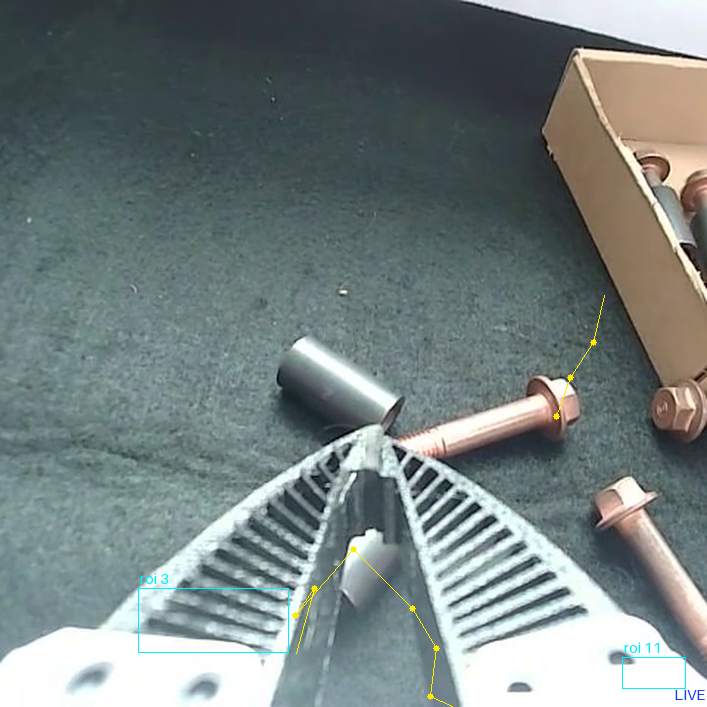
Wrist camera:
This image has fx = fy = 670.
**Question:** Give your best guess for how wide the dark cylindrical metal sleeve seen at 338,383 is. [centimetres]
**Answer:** Approximately 1.7 cm.

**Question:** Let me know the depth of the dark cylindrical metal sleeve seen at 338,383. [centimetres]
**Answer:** Approximately 17.9 cm.

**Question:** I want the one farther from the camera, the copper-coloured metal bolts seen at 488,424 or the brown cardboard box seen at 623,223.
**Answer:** The brown cardboard box.

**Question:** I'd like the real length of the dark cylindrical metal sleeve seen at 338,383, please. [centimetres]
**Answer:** Approximately 3.4 cm.

